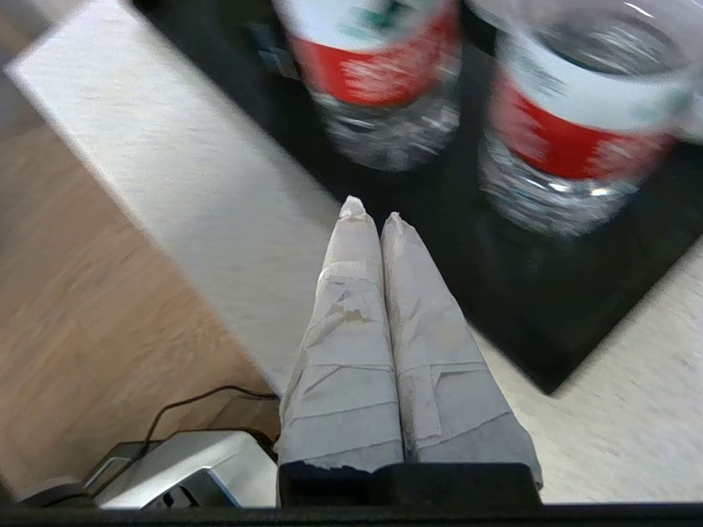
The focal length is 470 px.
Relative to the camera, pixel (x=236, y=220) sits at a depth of 25.5 centimeters.
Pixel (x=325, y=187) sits 25.8 centimeters from the camera.
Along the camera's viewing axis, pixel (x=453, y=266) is 23.8 centimeters out.
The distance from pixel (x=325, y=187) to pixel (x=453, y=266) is 8.1 centimeters.
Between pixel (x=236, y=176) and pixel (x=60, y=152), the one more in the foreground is pixel (x=236, y=176).
